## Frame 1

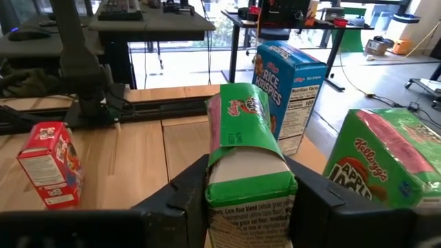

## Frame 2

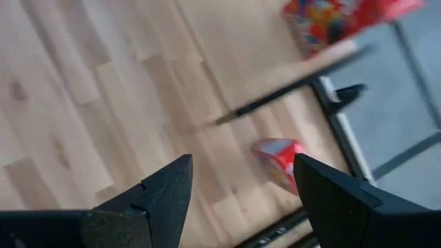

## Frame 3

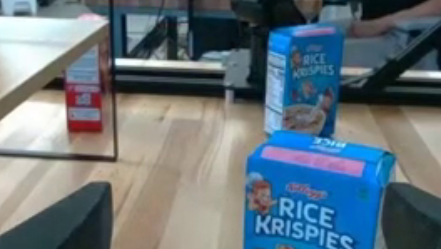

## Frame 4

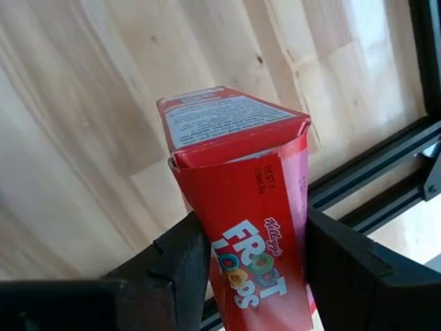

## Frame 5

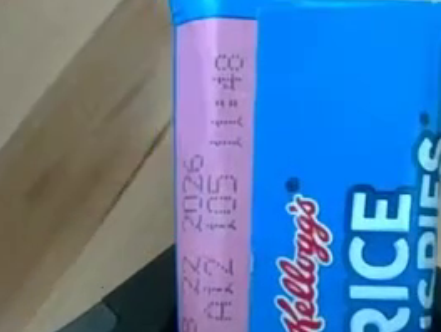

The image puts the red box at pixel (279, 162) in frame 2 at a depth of 0.31 metres.
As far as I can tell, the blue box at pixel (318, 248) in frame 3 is 0.29 metres from the camera.
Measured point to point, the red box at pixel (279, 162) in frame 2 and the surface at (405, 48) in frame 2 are 1.83 metres apart.
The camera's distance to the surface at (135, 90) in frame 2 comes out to 0.39 metres.
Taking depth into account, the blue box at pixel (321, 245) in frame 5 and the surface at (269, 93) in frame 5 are 0.02 metres apart.
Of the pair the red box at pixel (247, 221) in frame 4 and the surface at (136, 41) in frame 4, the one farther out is the surface at (136, 41) in frame 4.
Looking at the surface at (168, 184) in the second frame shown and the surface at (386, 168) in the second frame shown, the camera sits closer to the surface at (168, 184) in the second frame shown.
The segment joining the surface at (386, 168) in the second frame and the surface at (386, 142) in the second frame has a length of 0.18 metres.
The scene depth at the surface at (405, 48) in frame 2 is 1.56 metres.
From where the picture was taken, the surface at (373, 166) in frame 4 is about 0.27 metres away.
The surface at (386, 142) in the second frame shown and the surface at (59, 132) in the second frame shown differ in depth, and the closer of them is the surface at (59, 132) in the second frame shown.
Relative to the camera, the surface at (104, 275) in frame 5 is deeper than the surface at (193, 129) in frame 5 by 0.13 metres.
